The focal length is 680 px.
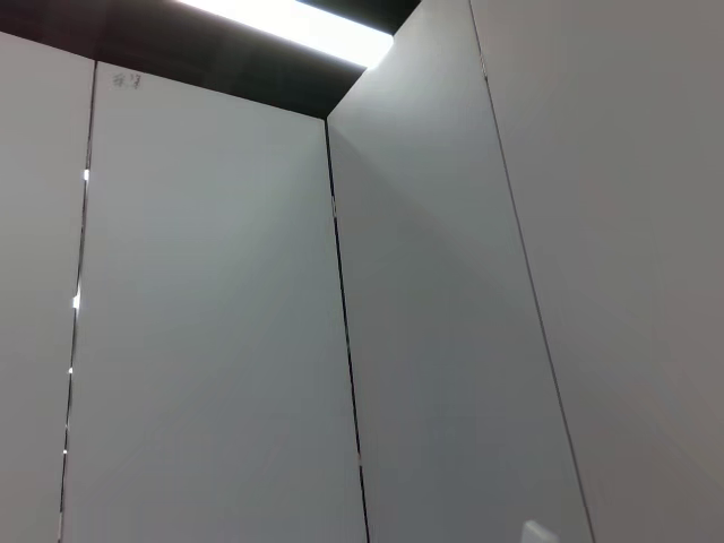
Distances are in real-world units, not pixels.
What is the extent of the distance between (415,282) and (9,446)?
535mm

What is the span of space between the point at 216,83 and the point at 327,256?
2.699 metres

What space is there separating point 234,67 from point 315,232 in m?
2.611

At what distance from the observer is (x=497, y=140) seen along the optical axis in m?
0.840

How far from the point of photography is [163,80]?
1.135 metres

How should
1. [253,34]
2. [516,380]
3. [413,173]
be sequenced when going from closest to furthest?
[516,380] < [413,173] < [253,34]

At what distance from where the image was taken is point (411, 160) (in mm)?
1005

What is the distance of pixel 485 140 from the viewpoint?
0.860 m

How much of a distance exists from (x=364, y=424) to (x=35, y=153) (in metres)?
0.602

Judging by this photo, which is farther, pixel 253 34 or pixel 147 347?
pixel 253 34

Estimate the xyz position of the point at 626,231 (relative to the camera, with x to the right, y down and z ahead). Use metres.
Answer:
(0.244, -0.040, 0.656)

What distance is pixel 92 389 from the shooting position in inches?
34.10

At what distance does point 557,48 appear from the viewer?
2.535ft

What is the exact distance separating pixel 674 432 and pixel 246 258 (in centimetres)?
67.3

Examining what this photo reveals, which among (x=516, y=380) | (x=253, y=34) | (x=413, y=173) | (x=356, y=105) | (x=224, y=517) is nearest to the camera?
(x=516, y=380)

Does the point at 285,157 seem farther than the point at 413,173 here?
Yes

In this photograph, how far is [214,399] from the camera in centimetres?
93.6

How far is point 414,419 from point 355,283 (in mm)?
268

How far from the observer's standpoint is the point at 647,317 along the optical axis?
623 mm

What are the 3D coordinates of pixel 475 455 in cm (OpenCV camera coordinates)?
(12.3, 21.2, 79.9)

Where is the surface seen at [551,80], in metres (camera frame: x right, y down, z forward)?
(0.203, -0.216, 0.772)

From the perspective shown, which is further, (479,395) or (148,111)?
(148,111)

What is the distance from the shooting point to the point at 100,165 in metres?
1.006
